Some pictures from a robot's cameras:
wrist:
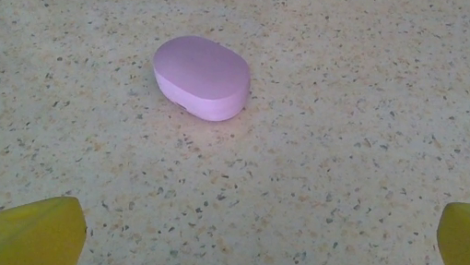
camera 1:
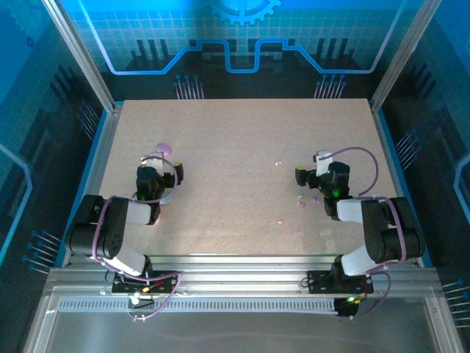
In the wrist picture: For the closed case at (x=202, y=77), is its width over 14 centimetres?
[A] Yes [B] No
B
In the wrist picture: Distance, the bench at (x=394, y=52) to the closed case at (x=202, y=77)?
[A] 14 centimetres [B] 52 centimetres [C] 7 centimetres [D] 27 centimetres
A
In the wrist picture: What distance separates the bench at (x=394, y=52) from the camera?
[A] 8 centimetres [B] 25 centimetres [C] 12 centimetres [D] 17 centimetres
B
